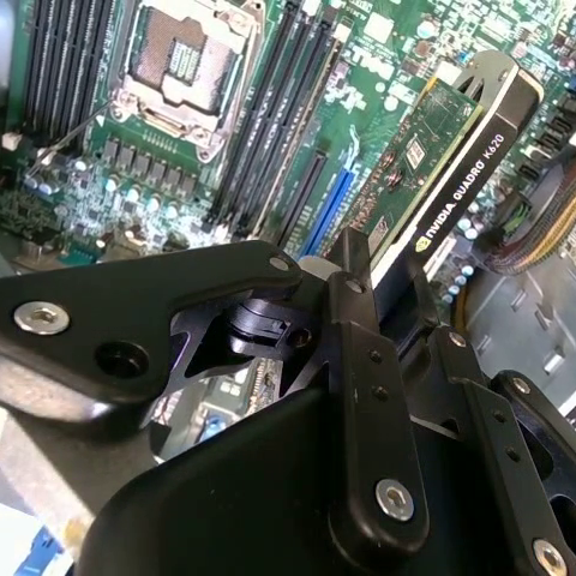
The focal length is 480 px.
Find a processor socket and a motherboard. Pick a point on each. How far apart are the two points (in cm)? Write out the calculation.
Processor socket: at (193, 51), depth: about 27.5 cm
Motherboard: at (193, 123), depth: about 29.4 cm
Offset across the image: about 3.6 cm
Depth offset = 29.4 - 27.5 = 1.9 cm
Distance = sqrt(offset across the image^2 + depth offset^2) = sqrt(3.6^2 + 1.9^2) = 4.1 cm
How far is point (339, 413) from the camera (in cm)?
7.7
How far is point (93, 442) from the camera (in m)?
0.063
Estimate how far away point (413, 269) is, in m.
0.138
